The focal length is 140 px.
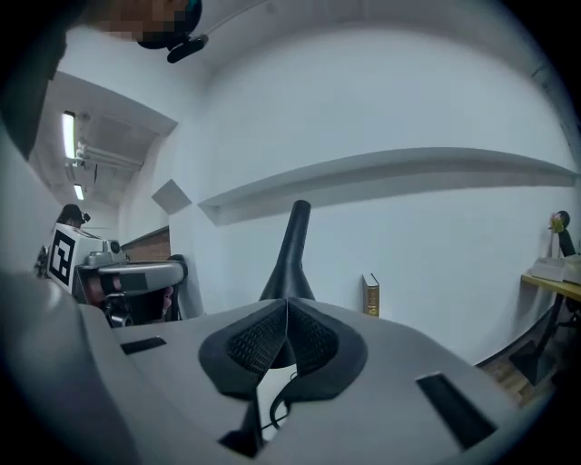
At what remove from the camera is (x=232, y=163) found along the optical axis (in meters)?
0.700

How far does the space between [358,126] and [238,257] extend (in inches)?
38.38

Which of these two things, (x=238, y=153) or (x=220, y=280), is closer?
(x=238, y=153)

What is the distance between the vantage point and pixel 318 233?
689 mm

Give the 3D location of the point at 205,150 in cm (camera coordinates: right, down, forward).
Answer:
(-59.8, -57.1, 80.6)

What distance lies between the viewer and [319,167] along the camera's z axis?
1.884 feet

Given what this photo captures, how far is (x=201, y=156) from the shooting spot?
2.694ft

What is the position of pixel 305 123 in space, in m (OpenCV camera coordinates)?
(0.074, -0.506, 0.554)

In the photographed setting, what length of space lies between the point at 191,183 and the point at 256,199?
47.8cm

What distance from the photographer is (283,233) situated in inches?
29.68

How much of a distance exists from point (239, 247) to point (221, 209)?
1.069 feet

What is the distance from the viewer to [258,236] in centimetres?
81.4

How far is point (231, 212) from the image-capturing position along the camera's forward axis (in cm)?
90.0

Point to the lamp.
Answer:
(294, 250)

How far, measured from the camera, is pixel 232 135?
714mm

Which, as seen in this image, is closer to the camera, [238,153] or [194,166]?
[238,153]

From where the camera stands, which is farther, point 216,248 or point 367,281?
point 216,248

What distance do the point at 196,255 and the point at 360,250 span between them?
95.7cm
